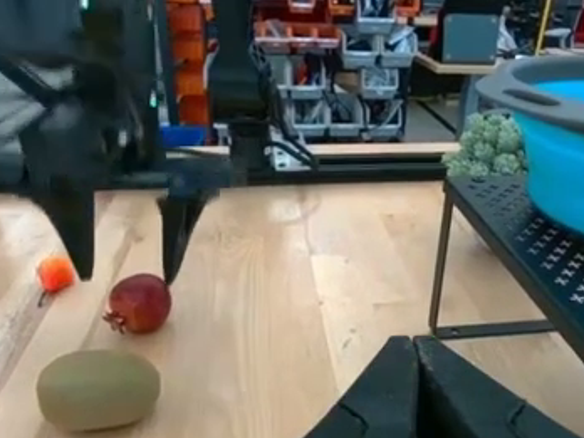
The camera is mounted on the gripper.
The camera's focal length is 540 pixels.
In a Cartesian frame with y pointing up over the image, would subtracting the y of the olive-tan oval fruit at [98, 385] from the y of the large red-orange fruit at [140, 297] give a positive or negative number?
positive
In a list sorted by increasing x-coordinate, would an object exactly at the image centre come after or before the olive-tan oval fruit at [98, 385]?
after
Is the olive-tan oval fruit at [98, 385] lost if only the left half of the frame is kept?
no
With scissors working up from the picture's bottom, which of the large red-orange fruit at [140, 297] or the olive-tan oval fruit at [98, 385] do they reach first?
the olive-tan oval fruit
